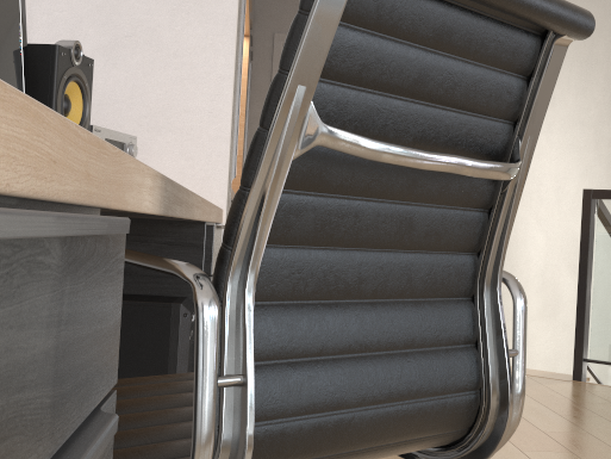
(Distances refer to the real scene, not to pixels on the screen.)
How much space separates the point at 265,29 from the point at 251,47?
0.17 m

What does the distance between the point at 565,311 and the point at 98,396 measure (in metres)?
6.87

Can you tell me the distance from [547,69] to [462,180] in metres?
0.17

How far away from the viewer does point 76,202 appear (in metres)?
0.56

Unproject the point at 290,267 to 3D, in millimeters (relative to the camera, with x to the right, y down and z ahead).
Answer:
(-15, 39, 1086)

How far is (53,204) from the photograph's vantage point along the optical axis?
61 cm

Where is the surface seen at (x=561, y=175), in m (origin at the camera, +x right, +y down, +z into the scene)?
(1.76, -0.37, 7.15)

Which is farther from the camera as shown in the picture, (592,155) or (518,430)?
(592,155)

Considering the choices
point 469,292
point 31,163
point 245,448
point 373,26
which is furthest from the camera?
point 469,292

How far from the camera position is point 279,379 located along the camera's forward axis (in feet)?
3.52

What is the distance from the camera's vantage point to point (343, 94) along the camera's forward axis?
1.06m

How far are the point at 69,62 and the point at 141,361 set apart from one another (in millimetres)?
689

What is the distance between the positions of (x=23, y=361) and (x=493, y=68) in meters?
0.89

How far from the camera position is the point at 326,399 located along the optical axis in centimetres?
112

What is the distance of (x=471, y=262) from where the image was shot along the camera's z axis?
4.38 feet

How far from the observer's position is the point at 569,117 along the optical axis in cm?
720

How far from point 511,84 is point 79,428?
2.60 ft

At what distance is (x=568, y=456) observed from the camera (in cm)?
349

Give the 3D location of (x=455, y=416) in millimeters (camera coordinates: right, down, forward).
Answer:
(188, 234, 1316)

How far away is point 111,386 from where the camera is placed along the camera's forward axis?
0.75 metres

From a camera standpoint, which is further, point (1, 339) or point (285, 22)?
point (285, 22)

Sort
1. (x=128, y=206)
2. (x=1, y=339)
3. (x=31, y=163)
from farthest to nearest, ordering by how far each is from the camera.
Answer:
(x=128, y=206)
(x=31, y=163)
(x=1, y=339)

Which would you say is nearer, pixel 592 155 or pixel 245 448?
pixel 245 448
